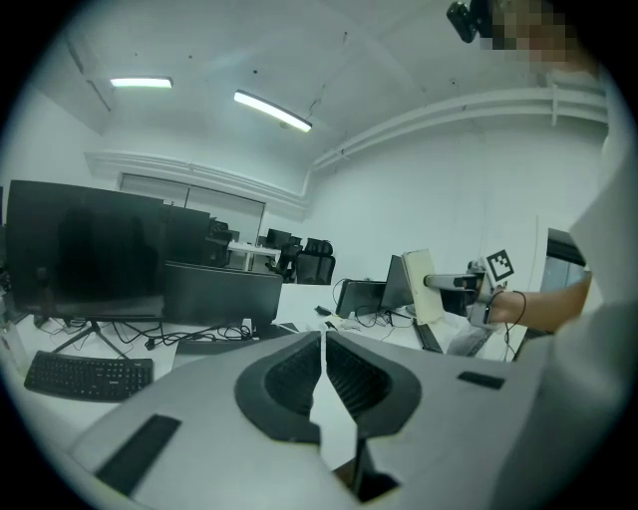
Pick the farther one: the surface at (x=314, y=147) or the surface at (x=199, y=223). surface at (x=314, y=147)
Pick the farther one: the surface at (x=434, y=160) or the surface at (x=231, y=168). surface at (x=231, y=168)
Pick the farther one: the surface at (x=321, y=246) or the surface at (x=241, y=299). surface at (x=321, y=246)
